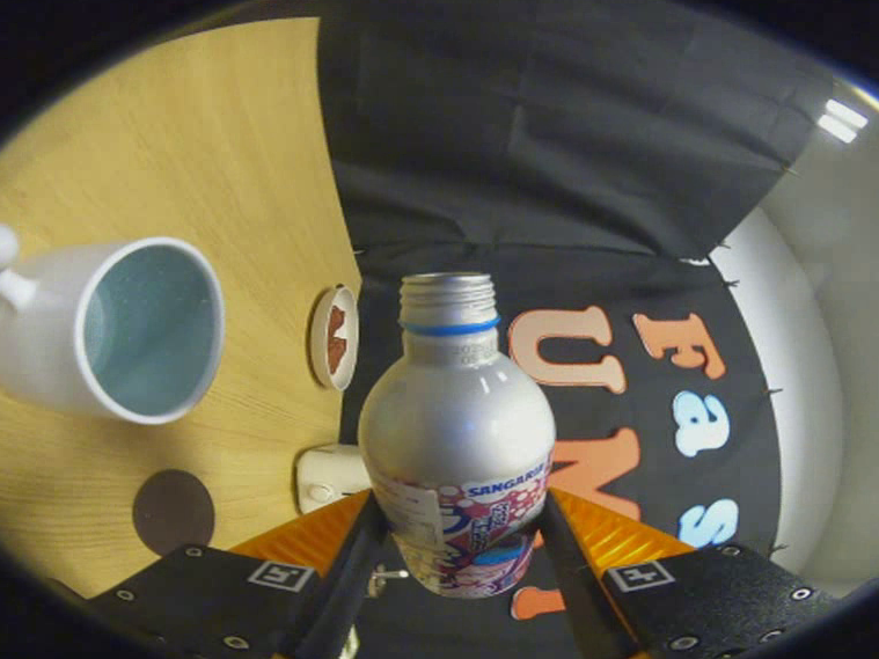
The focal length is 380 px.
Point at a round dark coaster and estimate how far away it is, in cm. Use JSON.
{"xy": [173, 500], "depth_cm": 20.6}
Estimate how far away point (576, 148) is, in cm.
66.2
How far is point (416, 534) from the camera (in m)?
0.117
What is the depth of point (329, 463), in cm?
47.9
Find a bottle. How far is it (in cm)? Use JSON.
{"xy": [456, 431], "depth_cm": 9.9}
